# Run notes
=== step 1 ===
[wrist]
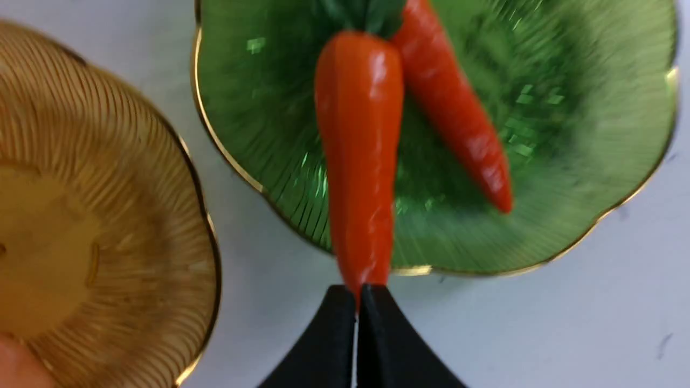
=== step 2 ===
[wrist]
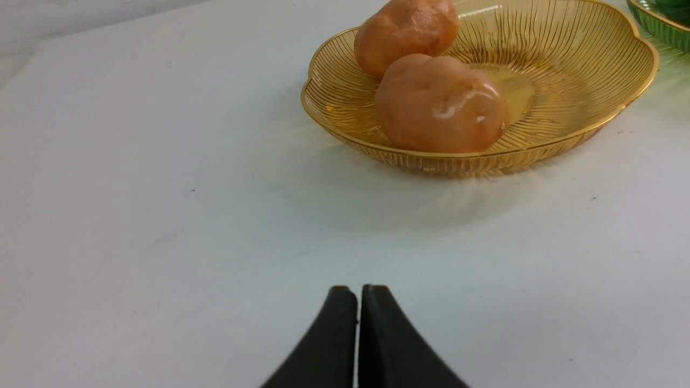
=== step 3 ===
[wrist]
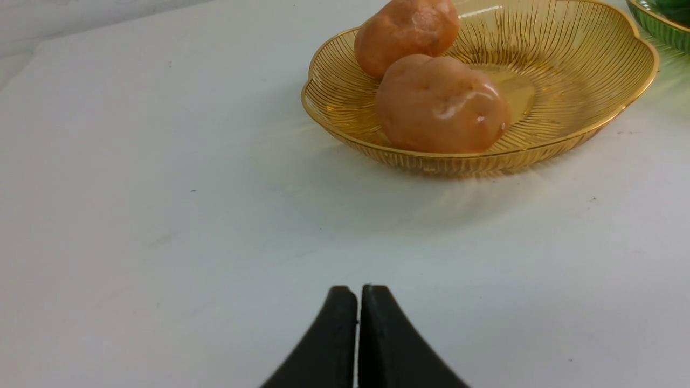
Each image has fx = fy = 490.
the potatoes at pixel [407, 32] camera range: 0.351 m
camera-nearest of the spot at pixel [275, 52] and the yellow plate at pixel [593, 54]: the yellow plate at pixel [593, 54]
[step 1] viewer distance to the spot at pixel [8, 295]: 0.259 m
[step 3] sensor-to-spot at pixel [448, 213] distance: 0.312 m
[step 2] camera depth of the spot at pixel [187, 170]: 0.389 m
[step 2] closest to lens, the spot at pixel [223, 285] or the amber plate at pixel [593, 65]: the spot at pixel [223, 285]
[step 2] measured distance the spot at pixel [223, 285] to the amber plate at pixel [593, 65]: 0.294 m
